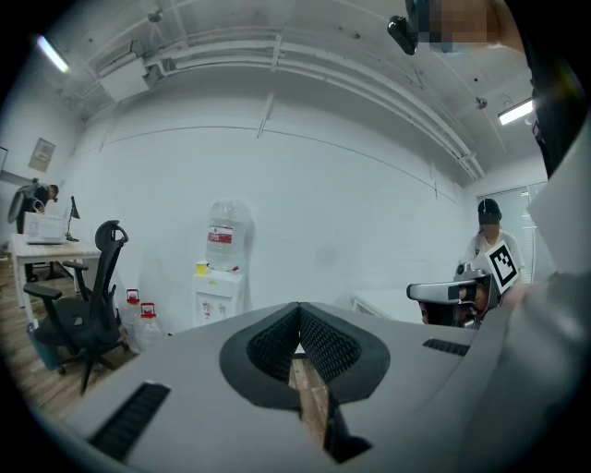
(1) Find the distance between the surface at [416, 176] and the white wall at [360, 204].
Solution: 3.8 feet
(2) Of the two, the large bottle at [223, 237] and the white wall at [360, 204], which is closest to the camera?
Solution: the large bottle
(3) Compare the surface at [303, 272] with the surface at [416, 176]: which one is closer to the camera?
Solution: the surface at [303, 272]
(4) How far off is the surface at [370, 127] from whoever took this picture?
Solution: 4.5 feet
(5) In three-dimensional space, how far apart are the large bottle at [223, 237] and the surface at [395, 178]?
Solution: 6.0 feet
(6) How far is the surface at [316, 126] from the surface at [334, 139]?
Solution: 0.8 feet
